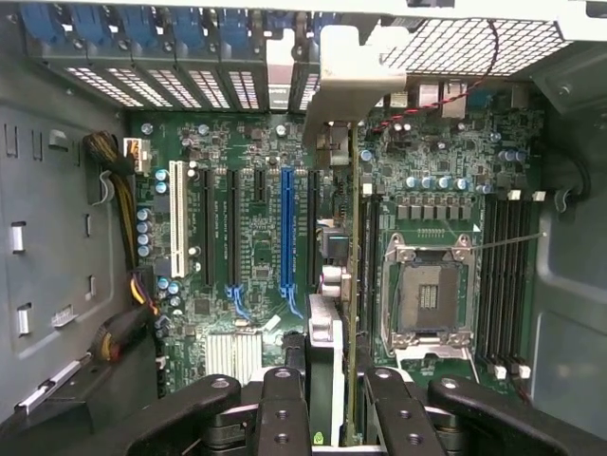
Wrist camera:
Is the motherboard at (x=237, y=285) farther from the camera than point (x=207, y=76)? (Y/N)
Y
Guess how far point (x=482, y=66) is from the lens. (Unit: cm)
23.0cm
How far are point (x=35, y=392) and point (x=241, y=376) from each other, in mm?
148mm
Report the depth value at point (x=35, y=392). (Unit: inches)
6.9in
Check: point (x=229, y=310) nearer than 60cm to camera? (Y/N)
Y
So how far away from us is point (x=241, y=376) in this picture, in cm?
29.5cm
